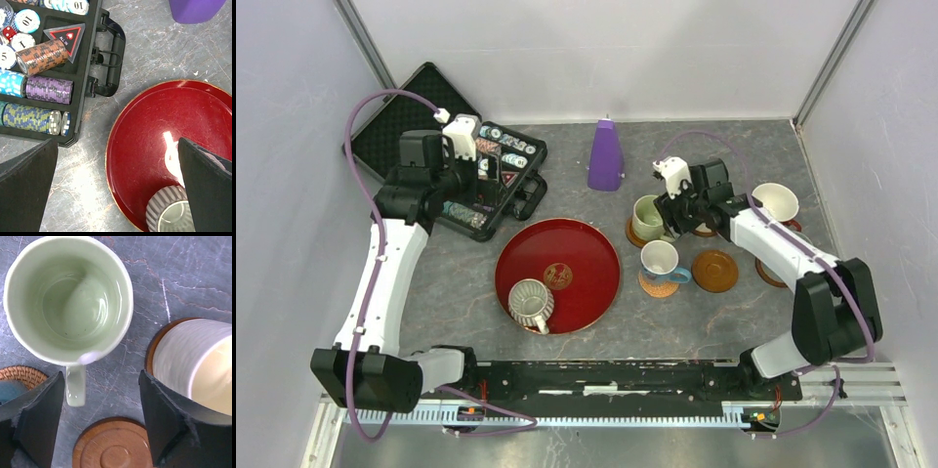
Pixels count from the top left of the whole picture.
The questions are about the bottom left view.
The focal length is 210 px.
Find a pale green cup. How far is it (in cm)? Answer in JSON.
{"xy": [69, 299], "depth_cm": 22.2}
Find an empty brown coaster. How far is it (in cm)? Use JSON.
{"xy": [112, 446], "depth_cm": 25.8}
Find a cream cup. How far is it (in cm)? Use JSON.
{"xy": [228, 369], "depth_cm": 24.2}
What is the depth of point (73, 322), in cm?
22.6
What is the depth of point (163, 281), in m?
0.238
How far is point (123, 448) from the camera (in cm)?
25.9
